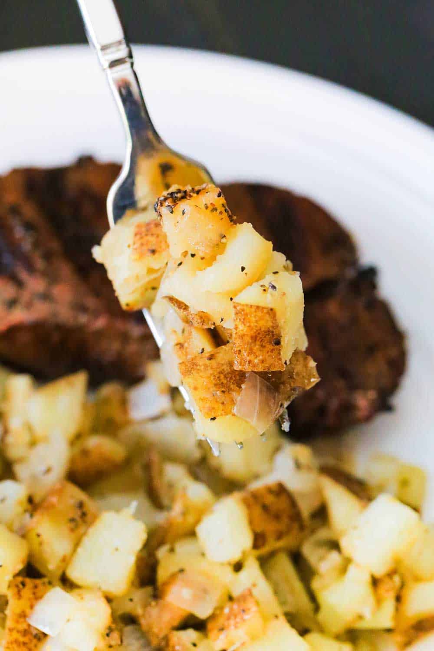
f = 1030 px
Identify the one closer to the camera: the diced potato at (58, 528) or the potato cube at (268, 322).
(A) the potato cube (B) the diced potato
(A)
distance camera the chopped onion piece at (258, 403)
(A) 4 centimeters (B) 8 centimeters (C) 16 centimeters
(C)
